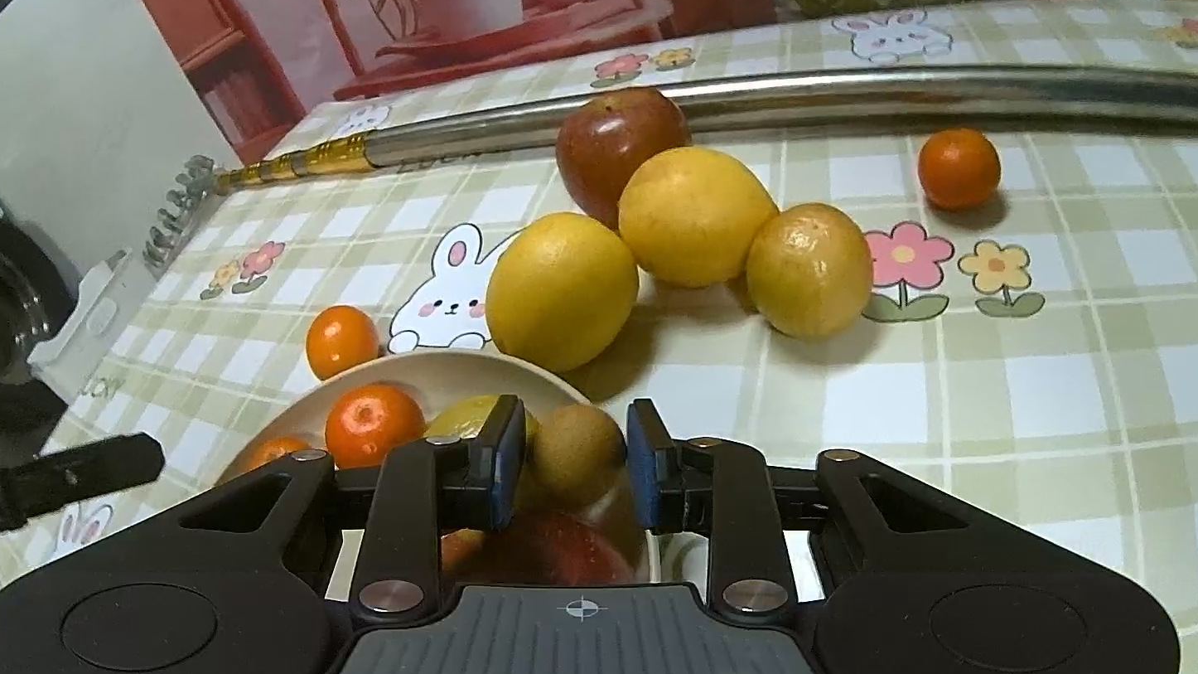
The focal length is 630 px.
(1) how far is it the small orange near (959, 163) to the apple near (614, 133)
Answer in a sentence.
Solution: The direct distance between the small orange near (959, 163) and the apple near (614, 133) works out to 5.9 inches.
(2) Is the yellow-green fruit near (563, 286) small enough across to fit a 4 inches opening? Reply YES or NO.
Solution: YES
(3) checking depth order, the small orange near (959, 163) or the apple near (614, 133) nearer the camera? Answer in a sentence.
Solution: The small orange near (959, 163) and the apple near (614, 133) differ in depth, and the closer of them is the small orange.
